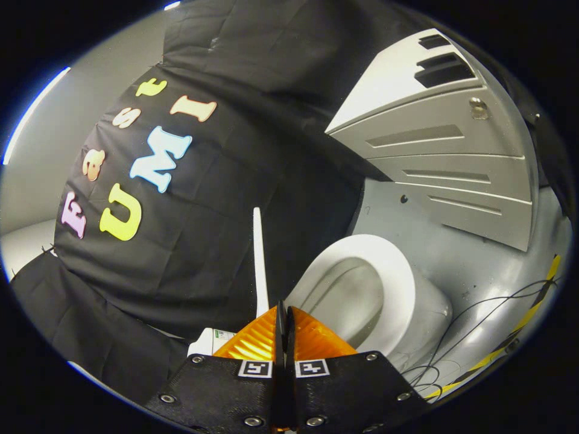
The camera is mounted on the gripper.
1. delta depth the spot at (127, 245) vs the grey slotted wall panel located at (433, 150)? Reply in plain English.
I'd say 56.5 cm.
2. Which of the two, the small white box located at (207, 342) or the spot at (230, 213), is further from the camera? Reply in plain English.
The spot at (230, 213) is the more distant one.
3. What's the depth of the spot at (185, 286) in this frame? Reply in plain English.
That's 91.5 cm.
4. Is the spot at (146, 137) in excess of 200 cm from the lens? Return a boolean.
false
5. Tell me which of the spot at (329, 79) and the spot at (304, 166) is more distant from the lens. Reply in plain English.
The spot at (304, 166) is the farther one.
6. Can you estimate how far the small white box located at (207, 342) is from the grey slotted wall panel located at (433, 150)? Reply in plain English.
Looks like 76.2 cm.
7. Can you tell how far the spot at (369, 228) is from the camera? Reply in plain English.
I'd say 104.7 cm.
